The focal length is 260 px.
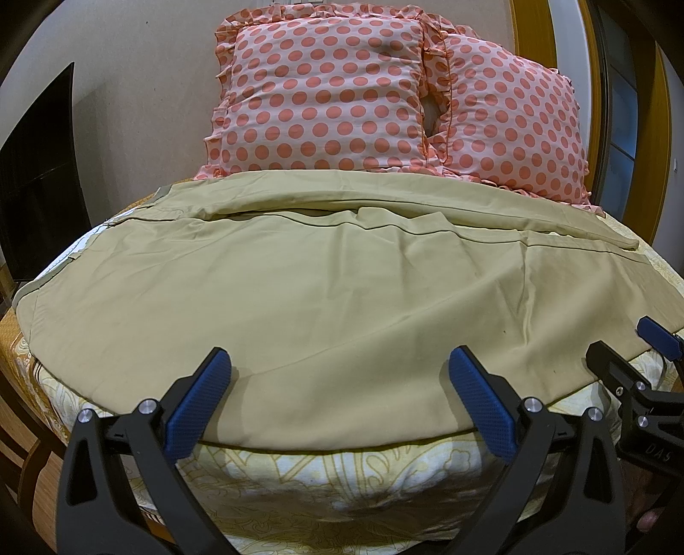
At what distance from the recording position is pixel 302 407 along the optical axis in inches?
3.56

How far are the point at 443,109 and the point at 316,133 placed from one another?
0.311 m

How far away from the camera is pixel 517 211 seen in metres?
0.286

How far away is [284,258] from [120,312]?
0.130 meters

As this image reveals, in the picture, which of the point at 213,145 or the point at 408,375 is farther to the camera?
the point at 213,145

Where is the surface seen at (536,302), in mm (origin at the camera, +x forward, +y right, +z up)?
(134, 124, -13)

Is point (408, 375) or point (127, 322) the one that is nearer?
point (408, 375)

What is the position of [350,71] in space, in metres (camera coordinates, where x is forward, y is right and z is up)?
(0.388, 0.020, 0.405)

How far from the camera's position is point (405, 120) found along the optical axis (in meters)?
0.427

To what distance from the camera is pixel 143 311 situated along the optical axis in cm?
13.8

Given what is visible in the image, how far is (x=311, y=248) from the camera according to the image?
203mm

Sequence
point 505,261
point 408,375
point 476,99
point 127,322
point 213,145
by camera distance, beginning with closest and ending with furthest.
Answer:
point 408,375, point 127,322, point 505,261, point 476,99, point 213,145

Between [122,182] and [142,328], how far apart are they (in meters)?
0.799

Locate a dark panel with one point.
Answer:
(38, 183)

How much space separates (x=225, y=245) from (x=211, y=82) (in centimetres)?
57.6

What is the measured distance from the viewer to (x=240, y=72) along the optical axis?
0.391 meters

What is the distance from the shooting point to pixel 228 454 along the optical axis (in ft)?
0.249

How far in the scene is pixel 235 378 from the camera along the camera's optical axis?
0.340ft
